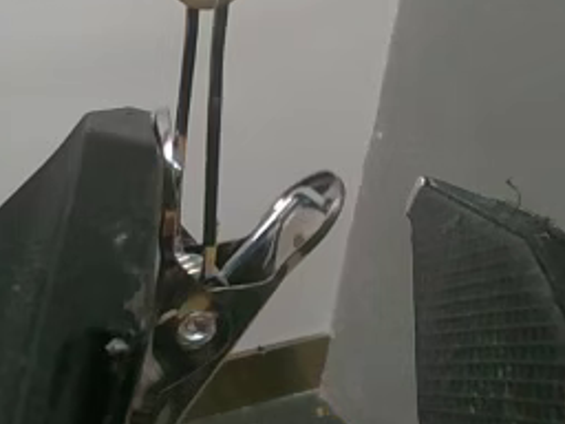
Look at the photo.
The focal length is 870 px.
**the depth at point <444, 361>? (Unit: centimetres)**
Approximately 9.2 centimetres

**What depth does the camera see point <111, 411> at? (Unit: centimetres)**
Approximately 6.7 centimetres

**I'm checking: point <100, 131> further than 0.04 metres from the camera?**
Yep

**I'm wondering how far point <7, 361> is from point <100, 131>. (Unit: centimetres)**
Approximately 3.0 centimetres

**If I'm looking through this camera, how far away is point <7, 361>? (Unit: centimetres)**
Approximately 6.2 centimetres

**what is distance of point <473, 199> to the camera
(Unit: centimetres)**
Approximately 9.7 centimetres

